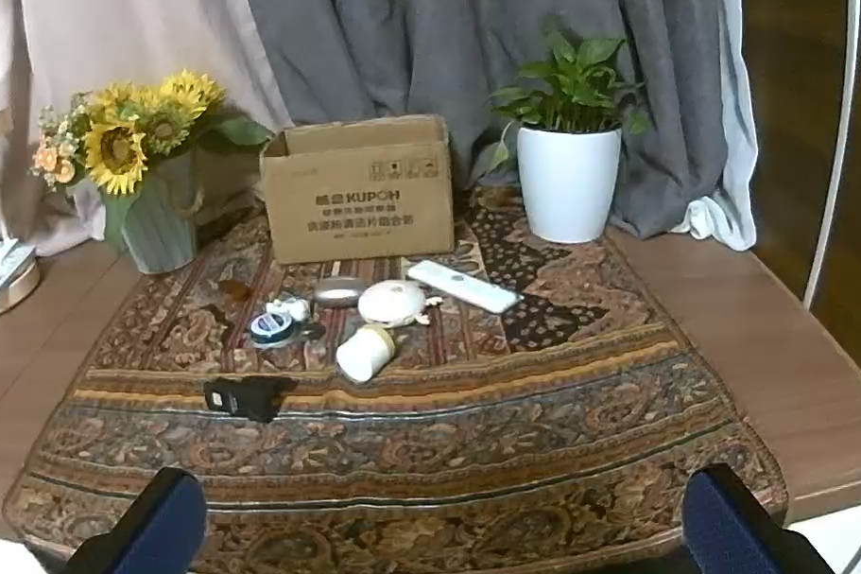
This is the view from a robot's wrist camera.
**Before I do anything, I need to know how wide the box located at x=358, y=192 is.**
approx. 23.5 cm

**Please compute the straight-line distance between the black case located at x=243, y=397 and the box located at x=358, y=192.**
approx. 30.6 cm

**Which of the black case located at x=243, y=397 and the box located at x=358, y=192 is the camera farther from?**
the box

